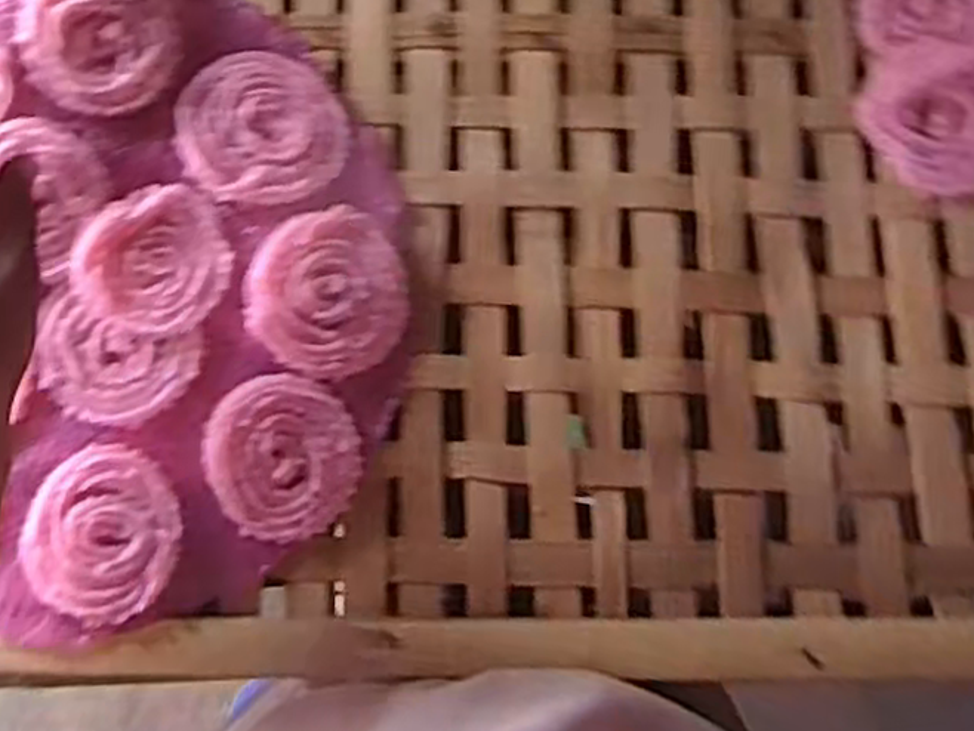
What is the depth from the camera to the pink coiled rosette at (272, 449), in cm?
51.5
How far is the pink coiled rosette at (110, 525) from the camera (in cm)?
50.7
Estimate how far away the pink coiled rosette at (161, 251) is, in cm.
52.3
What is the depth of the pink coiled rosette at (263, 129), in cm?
55.1
